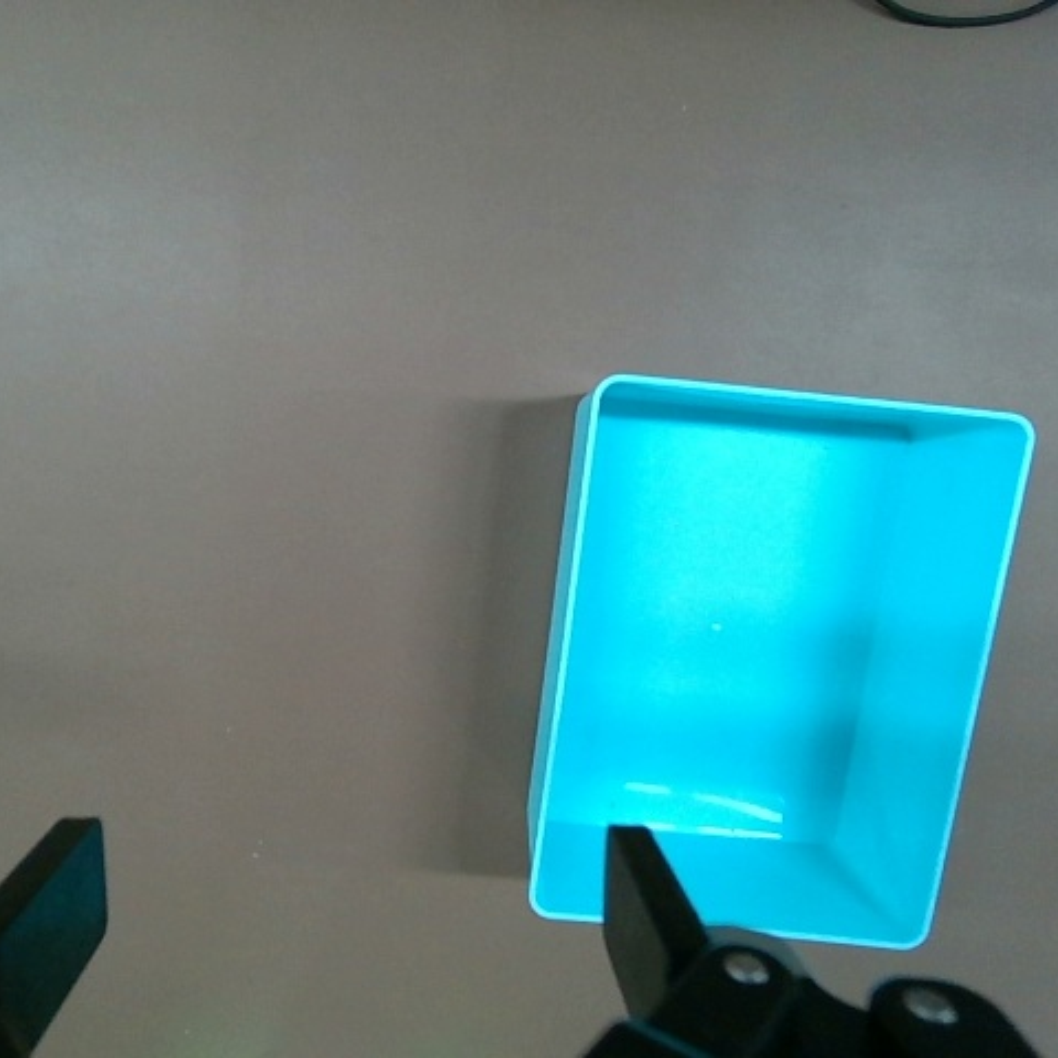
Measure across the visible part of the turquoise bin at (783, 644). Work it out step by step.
Actual span ≈ 24.6 cm
Edge pixels: (553, 637), (979, 692)
Span in the image = sqrt((979 - 553)^2 + (692 - 637)^2) = 430 px
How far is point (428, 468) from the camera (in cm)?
56.1
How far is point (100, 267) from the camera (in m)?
0.541
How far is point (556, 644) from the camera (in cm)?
52.4
